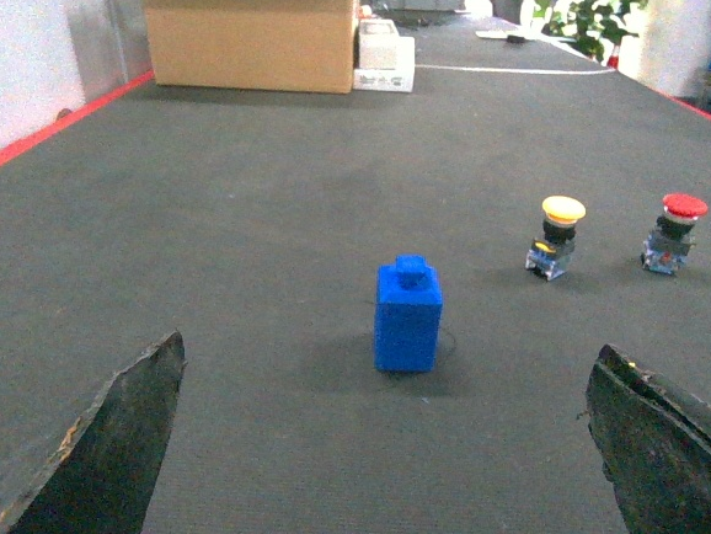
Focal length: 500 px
* **object length the blue bin near (409, 311):** 94 mm
* **the blue bin near (409, 311) span across:** 48 mm
